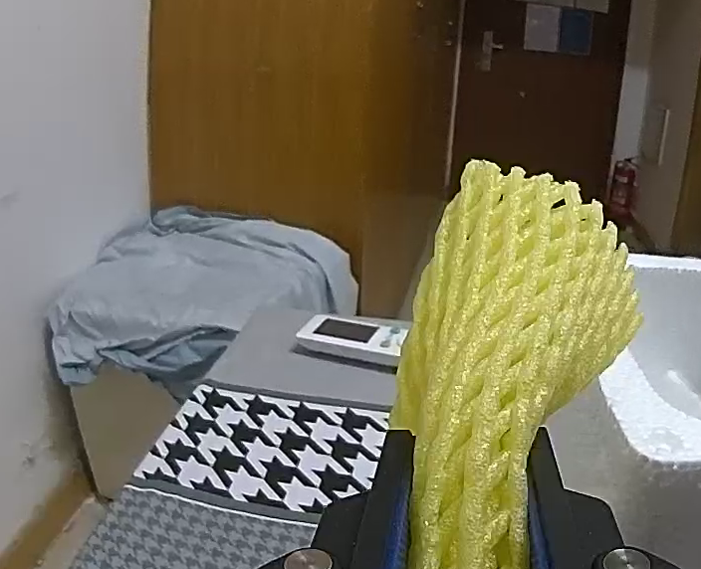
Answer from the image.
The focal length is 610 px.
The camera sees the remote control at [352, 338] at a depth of 20 in.
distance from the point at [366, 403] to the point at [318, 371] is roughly 2 in
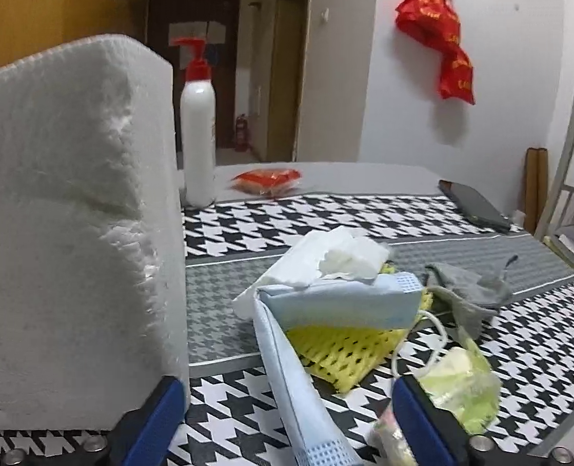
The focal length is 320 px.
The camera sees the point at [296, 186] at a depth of 17 in.
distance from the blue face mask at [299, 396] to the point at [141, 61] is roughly 5 in
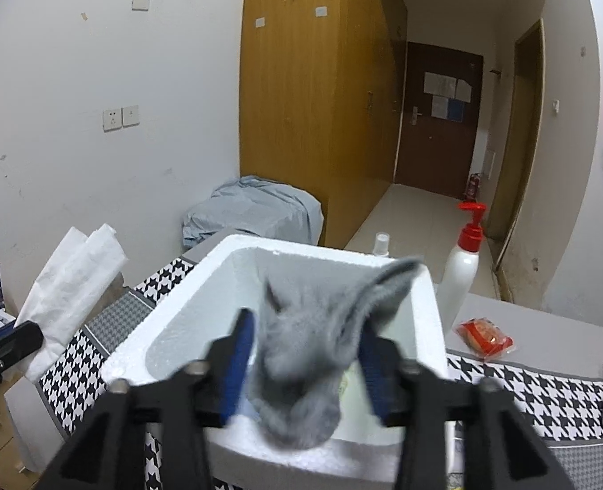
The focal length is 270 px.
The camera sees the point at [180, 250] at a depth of 53 in.
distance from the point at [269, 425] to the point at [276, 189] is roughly 55 in
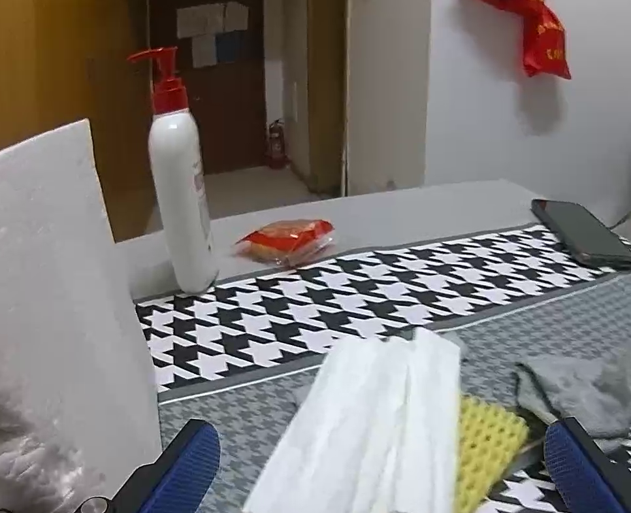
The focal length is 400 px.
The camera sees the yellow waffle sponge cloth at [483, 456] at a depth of 6 in.
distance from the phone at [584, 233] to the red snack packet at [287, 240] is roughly 12 in
